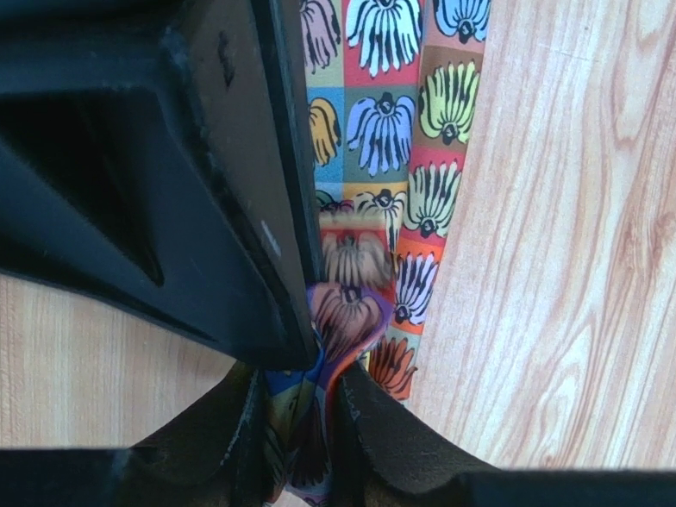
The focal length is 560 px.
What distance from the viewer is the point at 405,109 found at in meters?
0.140

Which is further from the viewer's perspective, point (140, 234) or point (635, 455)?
point (635, 455)

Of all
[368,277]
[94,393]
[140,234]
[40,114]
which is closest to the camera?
[40,114]

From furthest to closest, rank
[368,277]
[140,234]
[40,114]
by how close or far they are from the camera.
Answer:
[368,277] → [140,234] → [40,114]

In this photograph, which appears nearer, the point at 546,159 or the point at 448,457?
the point at 448,457

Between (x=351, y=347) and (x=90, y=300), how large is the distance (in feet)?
0.250

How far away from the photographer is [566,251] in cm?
15.4

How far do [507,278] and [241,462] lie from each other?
0.105m

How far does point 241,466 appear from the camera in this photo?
0.066 metres

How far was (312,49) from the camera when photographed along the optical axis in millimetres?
136

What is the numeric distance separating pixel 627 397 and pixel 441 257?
6.9 centimetres

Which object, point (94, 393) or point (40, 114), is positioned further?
point (94, 393)

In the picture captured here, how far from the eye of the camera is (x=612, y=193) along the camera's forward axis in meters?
0.152

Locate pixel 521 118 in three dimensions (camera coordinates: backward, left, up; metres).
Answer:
(-0.147, -0.046, 0.034)

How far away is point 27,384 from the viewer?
151 millimetres

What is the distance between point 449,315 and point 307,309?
0.207 feet

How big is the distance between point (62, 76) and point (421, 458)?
0.198 feet

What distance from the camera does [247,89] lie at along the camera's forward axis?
0.210ft

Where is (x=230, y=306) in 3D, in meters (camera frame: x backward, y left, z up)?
(-0.096, 0.019, -0.009)

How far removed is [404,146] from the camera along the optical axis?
141 mm

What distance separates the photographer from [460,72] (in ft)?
0.467

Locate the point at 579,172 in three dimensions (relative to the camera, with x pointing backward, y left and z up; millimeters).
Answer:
(-150, -63, 21)

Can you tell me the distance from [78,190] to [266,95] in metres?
0.027
